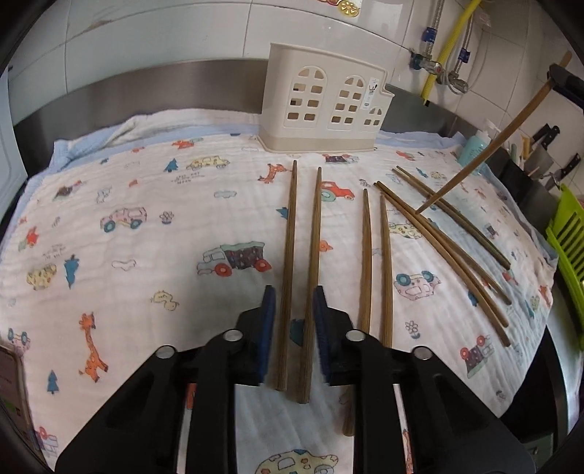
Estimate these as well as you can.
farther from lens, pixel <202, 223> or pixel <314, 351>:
Pixel <202, 223>.
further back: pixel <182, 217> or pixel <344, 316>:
Pixel <182, 217>.
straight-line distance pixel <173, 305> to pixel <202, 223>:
3.0 inches.
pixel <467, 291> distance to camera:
6.9 inches.
